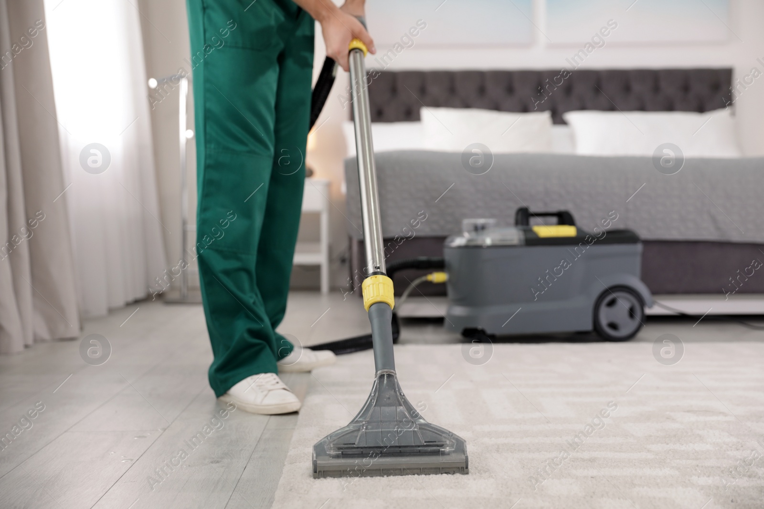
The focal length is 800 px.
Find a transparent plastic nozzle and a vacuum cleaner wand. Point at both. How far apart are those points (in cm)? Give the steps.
Transparent plastic nozzle: at (388, 440), depth ≈ 122.5 cm
Vacuum cleaner wand: at (386, 402), depth ≈ 126.2 cm
Difference across the image ≈ 5.1 cm
Depth difference = 126.2 - 122.5 = 3.7 cm
Total distance = √(difference across the image² + depth difference²) = √(5.1² + 3.7²) = 6.3 cm
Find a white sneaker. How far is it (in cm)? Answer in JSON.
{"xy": [263, 395], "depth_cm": 152.8}
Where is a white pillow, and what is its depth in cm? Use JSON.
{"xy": [654, 133], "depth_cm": 364.4}
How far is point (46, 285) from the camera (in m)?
2.266
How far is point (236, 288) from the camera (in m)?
1.580
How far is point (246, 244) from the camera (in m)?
1.596
